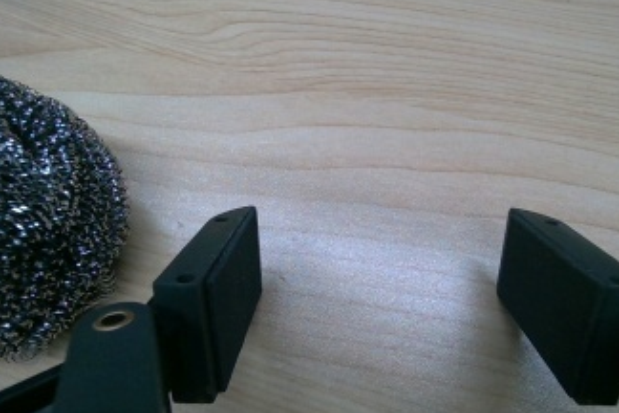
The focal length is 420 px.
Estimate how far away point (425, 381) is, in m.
0.096
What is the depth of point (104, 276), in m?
0.095
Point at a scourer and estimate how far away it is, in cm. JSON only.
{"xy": [33, 190], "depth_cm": 7.6}
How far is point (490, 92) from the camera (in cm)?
14.1
